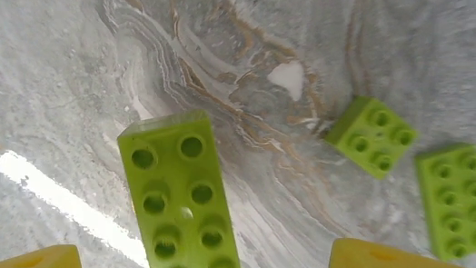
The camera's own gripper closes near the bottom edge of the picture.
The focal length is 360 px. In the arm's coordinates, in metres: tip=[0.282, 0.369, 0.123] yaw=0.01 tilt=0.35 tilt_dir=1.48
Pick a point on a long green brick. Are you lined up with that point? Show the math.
Long green brick: at (180, 205)
Going straight down, the gripper lands at: (201, 221)
Error right in the picture ≈ -0.008 m
Error up in the picture ≈ 0.005 m
Picture right, in the arm's axes = (cos(yaw), sin(yaw)) = (cos(0.01), sin(0.01)) = (1.000, 0.010)
Picture up, in the arm's axes = (-sin(yaw), cos(yaw)) = (-0.010, 1.000)
Move = error right * picture right + error up * picture up = -0.008 * (1.000, 0.010) + 0.005 * (-0.010, 1.000) = (-0.008, 0.005) m
New position = tip + move = (0.282, 0.369) + (-0.008, 0.005) = (0.274, 0.374) m
Length of the move = sqrt((-0.008)^2 + 0.005^2) = 0.009 m
Lined up (within 0.02 m)? 0.009 < 0.02, so yes
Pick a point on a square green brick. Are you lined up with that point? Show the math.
Square green brick: at (371, 135)
Going straight down, the gripper lands at: (201, 221)
Error right in the picture ≈ 0.088 m
Error up in the picture ≈ 0.020 m
Picture right, in the arm's axes = (cos(yaw), sin(yaw)) = (cos(0.01), sin(0.01)) = (1.000, 0.010)
Picture up, in the arm's axes = (-sin(yaw), cos(yaw)) = (-0.010, 1.000)
Move = error right * picture right + error up * picture up = 0.088 * (1.000, 0.010) + 0.020 * (-0.010, 1.000) = (0.088, 0.021) m
New position = tip + move = (0.282, 0.369) + (0.088, 0.021) = (0.370, 0.390) m
Length of the move = sqrt(0.088^2 + 0.021^2) = 0.090 m
Lined up (within 0.02 m)? 0.090 >= 0.02, so no
